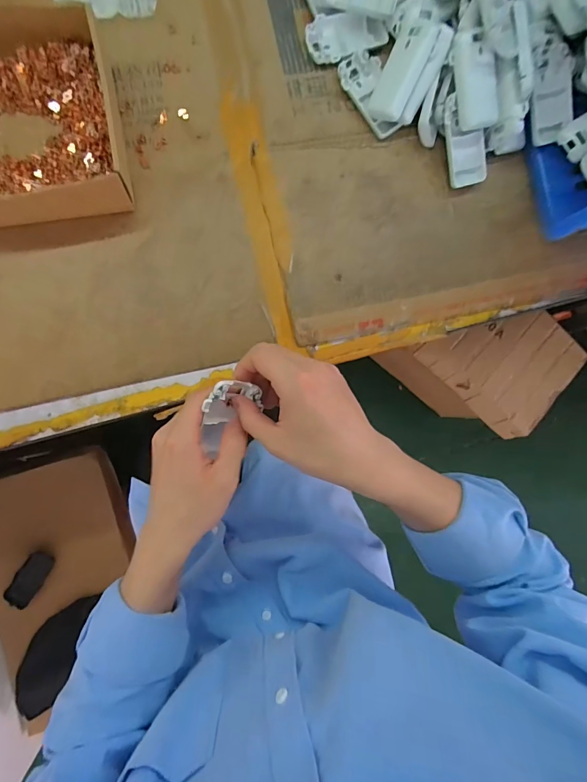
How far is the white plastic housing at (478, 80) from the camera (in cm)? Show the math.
Edge pixels: (470, 30), (480, 129)
Real span ≈ 10.9 cm
Span in the image = sqrt((480 - 470)^2 + (129 - 30)^2) = 100 px
Focal length ≈ 390 px
Depth = focal length * real span / span in the image = 390 * 10.9 / 100 = 42.5 cm
